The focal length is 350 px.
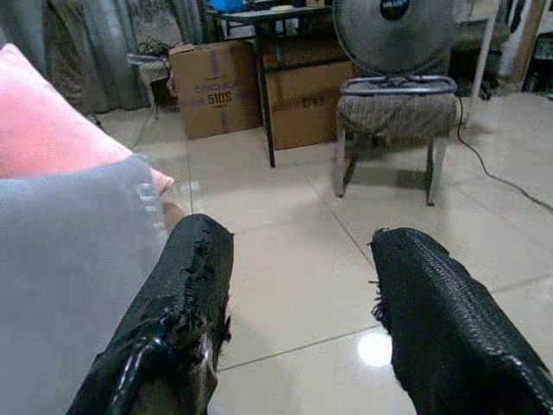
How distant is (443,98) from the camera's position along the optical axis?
3.860 ft

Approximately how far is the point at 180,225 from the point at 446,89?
1342 millimetres

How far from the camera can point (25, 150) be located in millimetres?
587

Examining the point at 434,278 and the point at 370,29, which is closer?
the point at 434,278

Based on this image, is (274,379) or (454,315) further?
(274,379)

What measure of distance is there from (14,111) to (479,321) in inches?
29.33

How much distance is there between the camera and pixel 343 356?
2.848ft

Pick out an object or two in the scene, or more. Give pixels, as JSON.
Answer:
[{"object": "fan", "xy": [393, 35]}]

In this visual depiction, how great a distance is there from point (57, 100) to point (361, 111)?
92.9 cm

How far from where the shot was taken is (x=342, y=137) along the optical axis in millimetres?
1344

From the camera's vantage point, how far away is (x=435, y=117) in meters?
1.173

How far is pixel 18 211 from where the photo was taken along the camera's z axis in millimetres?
294

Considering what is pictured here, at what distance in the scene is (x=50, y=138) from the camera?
0.621m

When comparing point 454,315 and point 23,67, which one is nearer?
point 454,315

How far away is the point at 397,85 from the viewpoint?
1.333 meters

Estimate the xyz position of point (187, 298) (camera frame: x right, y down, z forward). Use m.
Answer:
(-0.016, 0.017, 0.064)

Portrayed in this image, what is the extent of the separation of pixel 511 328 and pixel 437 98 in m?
1.288

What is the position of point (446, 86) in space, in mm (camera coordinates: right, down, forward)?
(599, -412, 1227)
